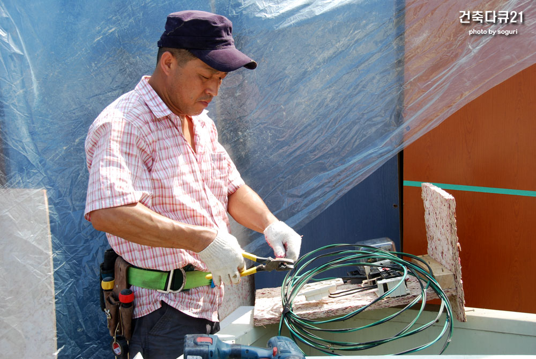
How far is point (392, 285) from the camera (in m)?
2.020
